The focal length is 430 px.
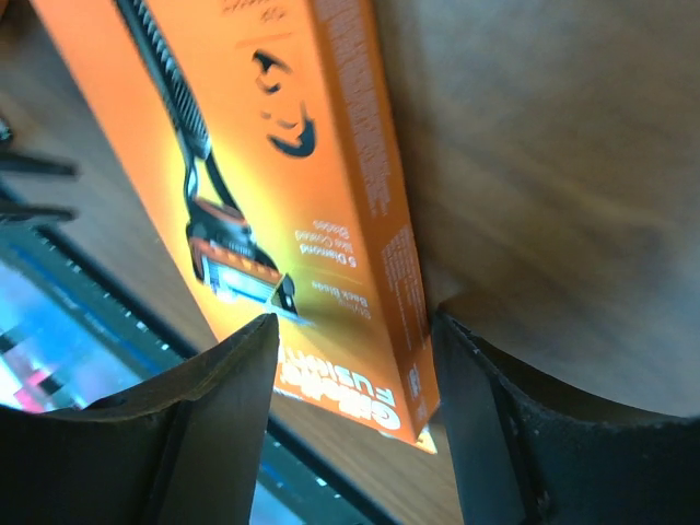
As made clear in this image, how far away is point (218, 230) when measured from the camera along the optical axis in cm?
14.6

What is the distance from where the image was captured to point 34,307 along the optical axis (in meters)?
0.49

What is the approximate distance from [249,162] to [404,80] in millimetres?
46

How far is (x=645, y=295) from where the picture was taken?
0.11 meters

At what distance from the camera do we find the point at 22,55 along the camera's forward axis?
0.19 meters

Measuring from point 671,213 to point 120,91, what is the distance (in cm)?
15.1

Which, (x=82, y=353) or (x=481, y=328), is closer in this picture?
(x=481, y=328)

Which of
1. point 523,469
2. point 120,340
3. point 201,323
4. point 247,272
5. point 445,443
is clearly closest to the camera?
point 523,469

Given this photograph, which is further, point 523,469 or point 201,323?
point 201,323

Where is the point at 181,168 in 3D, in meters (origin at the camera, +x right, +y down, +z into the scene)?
(-0.057, -0.032, 0.137)

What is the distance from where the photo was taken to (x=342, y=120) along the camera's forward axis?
97 mm

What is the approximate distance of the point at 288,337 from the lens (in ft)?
0.54

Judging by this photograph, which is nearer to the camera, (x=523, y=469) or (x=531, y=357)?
(x=523, y=469)

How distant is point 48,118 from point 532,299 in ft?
0.79

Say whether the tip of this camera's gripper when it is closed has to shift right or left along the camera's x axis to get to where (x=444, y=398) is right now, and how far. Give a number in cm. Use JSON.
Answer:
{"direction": "right", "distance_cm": 2.7}

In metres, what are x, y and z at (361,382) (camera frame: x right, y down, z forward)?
(0.001, 0.041, 0.157)

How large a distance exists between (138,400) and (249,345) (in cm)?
3.8

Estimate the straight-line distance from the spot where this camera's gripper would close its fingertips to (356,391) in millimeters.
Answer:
31

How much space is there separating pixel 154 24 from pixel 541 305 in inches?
5.02

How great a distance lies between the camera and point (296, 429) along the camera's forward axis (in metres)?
0.29

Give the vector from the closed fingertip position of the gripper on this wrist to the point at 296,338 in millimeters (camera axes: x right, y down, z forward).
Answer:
(-22, 8, 12)

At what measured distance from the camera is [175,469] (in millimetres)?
65

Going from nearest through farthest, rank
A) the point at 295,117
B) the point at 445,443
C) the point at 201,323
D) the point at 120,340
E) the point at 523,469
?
the point at 523,469 → the point at 295,117 → the point at 445,443 → the point at 201,323 → the point at 120,340

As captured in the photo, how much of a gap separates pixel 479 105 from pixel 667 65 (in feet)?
0.12

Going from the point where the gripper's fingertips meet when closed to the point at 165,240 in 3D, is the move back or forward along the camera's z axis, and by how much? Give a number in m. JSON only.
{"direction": "forward", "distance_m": 0.023}

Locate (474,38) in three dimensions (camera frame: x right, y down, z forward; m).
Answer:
(0.025, -0.050, 0.092)

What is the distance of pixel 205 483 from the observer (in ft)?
0.26
